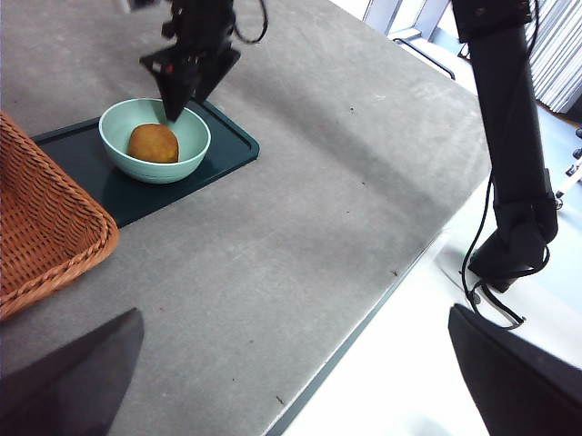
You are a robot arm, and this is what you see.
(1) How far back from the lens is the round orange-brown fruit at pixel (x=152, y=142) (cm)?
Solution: From the viewpoint of this photo, the round orange-brown fruit at pixel (x=152, y=142) is 47.5 cm away.
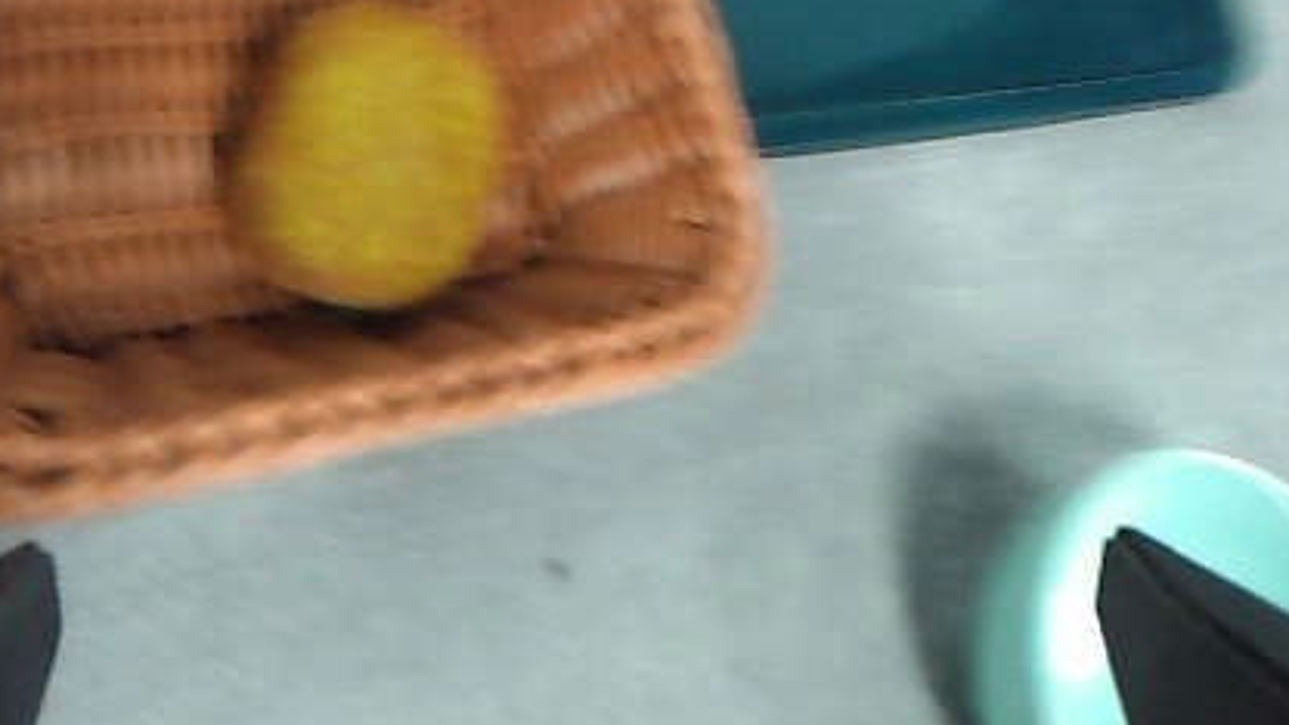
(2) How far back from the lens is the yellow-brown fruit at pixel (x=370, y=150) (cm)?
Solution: From the viewpoint of this photo, the yellow-brown fruit at pixel (x=370, y=150) is 29.9 cm away.
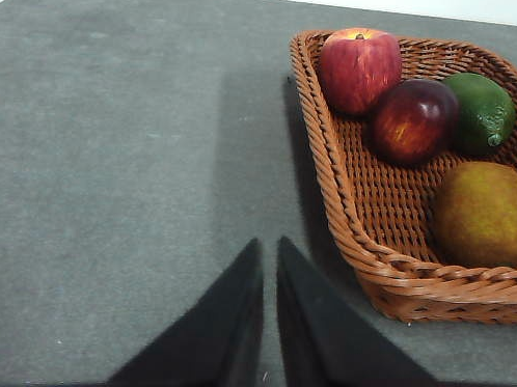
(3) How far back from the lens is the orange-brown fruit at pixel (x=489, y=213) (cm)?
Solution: From the viewpoint of this photo, the orange-brown fruit at pixel (x=489, y=213) is 25.3 cm away.
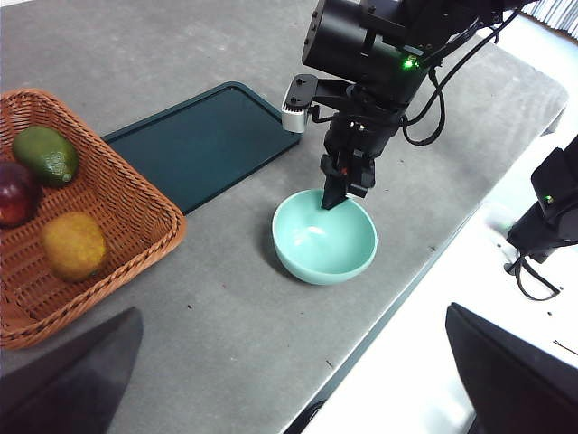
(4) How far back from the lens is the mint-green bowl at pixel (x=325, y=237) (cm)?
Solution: From the viewpoint of this photo, the mint-green bowl at pixel (x=325, y=237) is 50.7 cm away.
